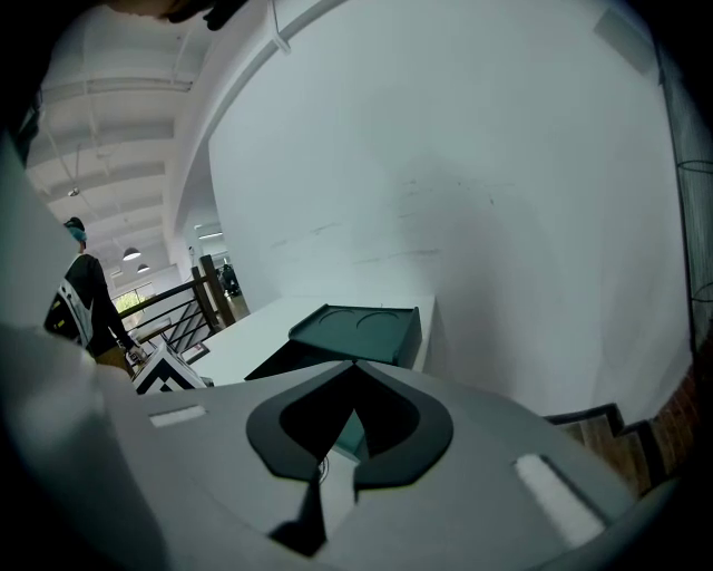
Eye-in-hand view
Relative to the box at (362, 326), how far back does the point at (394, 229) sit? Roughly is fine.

about 18 centimetres

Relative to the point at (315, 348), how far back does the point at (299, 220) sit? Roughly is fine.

about 38 centimetres

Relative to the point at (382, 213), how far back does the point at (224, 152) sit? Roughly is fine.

about 31 centimetres

